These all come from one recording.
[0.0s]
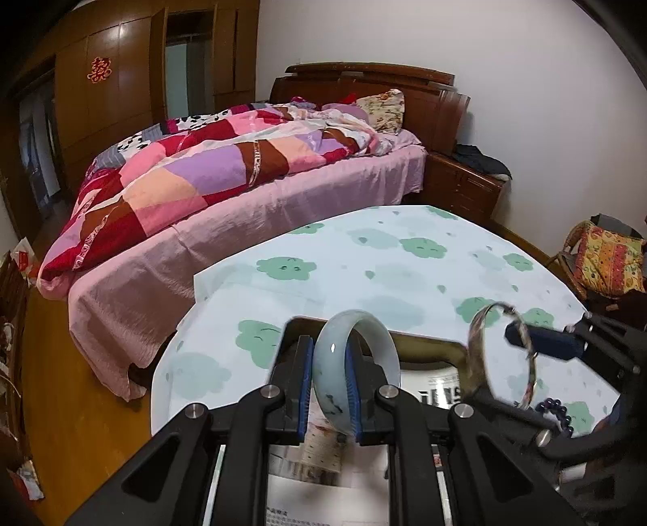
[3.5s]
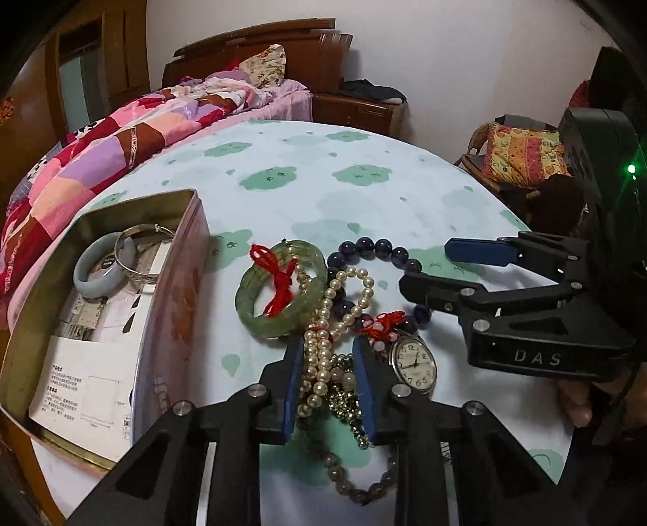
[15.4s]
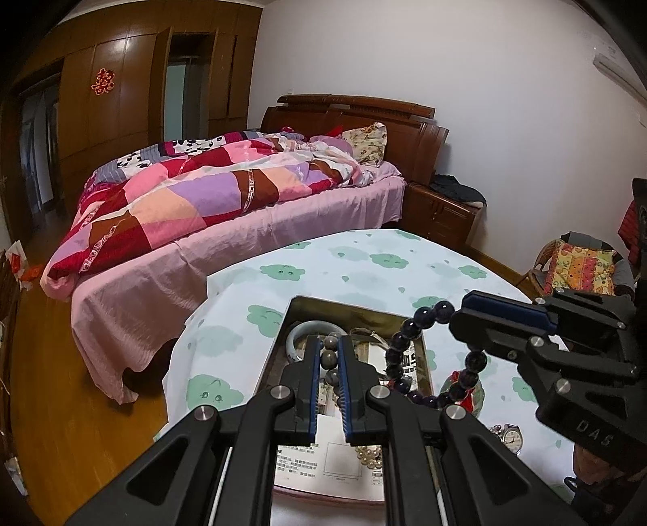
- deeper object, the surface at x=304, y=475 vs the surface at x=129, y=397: The surface at x=129, y=397.
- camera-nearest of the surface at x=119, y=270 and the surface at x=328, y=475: The surface at x=328, y=475.
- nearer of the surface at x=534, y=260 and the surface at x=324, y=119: The surface at x=534, y=260.
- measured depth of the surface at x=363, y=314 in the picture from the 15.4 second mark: 11 inches.
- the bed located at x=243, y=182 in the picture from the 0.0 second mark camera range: 29 inches.
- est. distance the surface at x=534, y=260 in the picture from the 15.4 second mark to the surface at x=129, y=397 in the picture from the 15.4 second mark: 99 inches.
